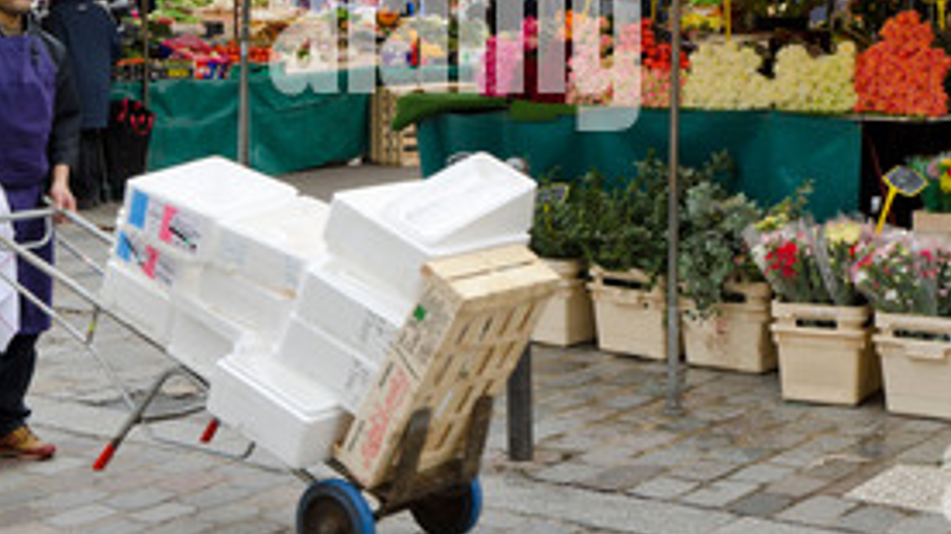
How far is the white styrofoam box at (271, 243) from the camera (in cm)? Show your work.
Edges: (215, 240), (323, 240)
Physical size ≈ 31.7 cm
Apparent size = 323 - 215 = 108 px
Focal length ≈ 1700 px
Distance from the camera = focal length · physical size / apparent size = 1700 · 31.7 / 108 = 499.0 cm
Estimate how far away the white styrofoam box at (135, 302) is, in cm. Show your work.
Edges: (102, 280), (171, 320)
Physical size ≈ 24.9 cm
Apparent size = √((171 - 102)² + (320 - 280)²) = 80 px
Distance from the camera = focal length · physical size / apparent size = 1700 · 24.9 / 80 = 529.1 cm
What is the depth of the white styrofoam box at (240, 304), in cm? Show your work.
Edges: (185, 294), (284, 320)
Physical size ≈ 30.9 cm
Apparent size = √((284 - 185)² + (320 - 294)²) = 102 px
Distance from the camera = focal length · physical size / apparent size = 1700 · 30.9 / 102 = 515.0 cm
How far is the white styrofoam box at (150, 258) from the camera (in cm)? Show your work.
Edges: (114, 243), (192, 271)
Physical size ≈ 25.6 cm
Apparent size = √((192 - 114)² + (271 - 243)²) = 83 px
Distance from the camera = focal length · physical size / apparent size = 1700 · 25.6 / 83 = 524.3 cm
